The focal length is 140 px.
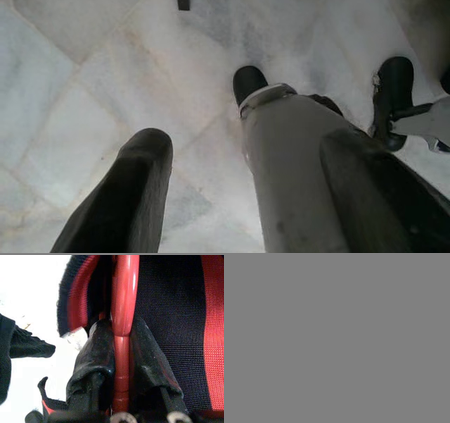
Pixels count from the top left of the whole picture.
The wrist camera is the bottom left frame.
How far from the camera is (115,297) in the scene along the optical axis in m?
0.061

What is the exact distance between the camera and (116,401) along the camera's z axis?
64 mm

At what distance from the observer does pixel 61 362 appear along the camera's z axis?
64.1 cm

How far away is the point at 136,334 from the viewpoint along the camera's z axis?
6.4 cm

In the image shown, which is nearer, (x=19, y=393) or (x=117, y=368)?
(x=117, y=368)

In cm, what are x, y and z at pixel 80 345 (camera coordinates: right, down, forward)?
(-14.3, 4.8, 66.3)

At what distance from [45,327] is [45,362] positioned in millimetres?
169

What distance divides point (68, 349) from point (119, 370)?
632mm

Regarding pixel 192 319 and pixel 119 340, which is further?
pixel 192 319

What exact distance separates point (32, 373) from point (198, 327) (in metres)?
0.685

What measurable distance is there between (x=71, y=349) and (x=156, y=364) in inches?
25.20

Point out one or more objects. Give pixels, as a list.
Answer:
- red hanger (122, 307)

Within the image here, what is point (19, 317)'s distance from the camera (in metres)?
0.703

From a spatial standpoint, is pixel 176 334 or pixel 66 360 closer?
pixel 176 334

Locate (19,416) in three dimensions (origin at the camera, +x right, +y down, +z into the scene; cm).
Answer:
(-37.4, 33.4, 57.3)

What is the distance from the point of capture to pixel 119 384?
2.49 inches

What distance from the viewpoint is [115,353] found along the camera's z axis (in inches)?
2.52

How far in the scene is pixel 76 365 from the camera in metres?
0.058
